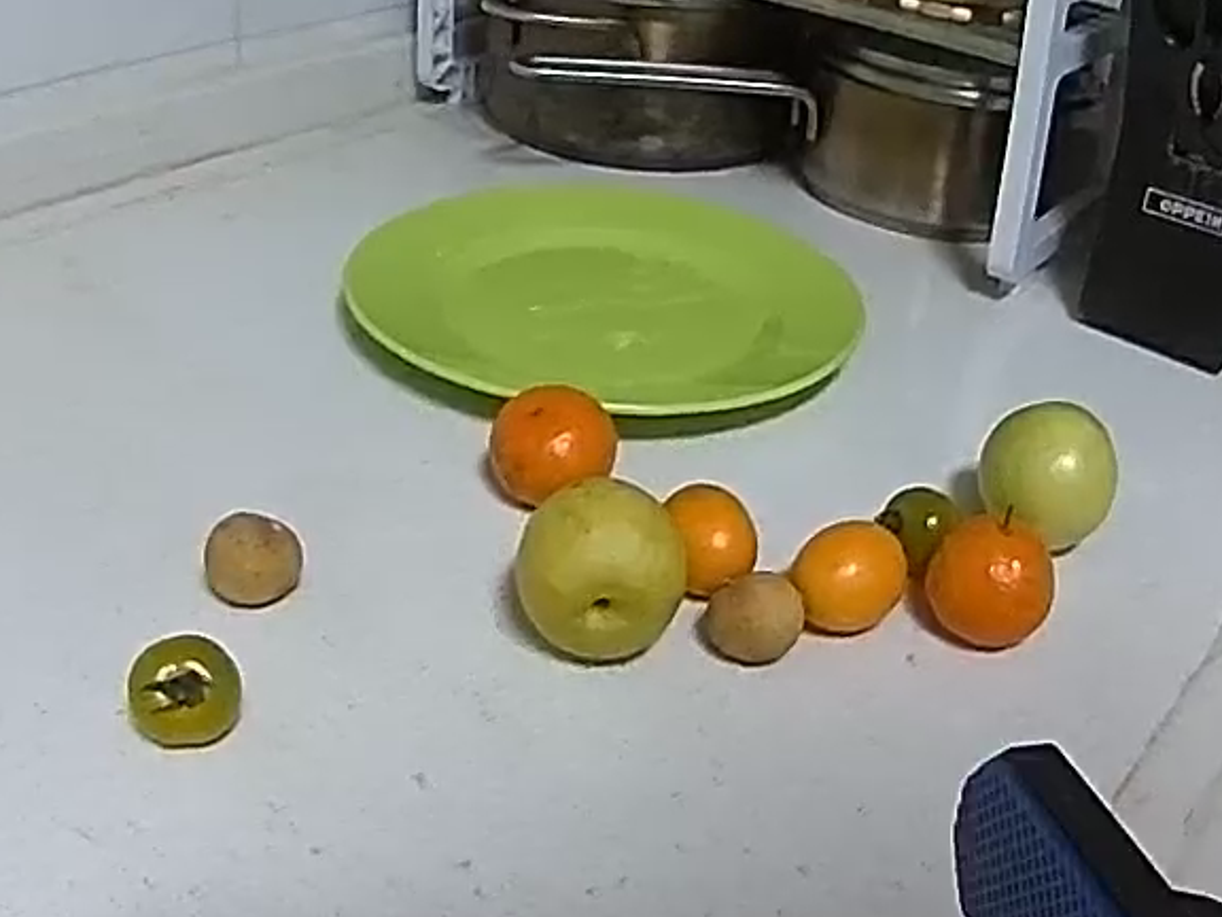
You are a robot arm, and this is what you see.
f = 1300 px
<question>Does the green apple at (1051, 476) come before or after the image centre in a right-to-left scan?</question>
<answer>Before.</answer>
<question>Would the knife block at (1199, 196) be on the left or right hand side of a person facing the camera head-on?</question>
<answer>Left.</answer>
<question>Suppose the image is rotated so its right edge becomes the top edge. Would the green apple at (1051, 476) be above or below the small green fruit at (185, 688)?</question>
<answer>Above.</answer>
<question>Suppose the planner mirrors the frame horizontally. Which side, right or left, holds the small green fruit at (185, 688)?</question>
<answer>Right.</answer>
<question>If the image were cropped to keep only x >= width / 2, would the small brown fruit at (255, 561) be cut out?</question>
<answer>Yes.</answer>
<question>Answer false or true: the yellow pear at (599, 567) is to the right of the small brown fruit at (255, 561).</question>
<answer>True.</answer>
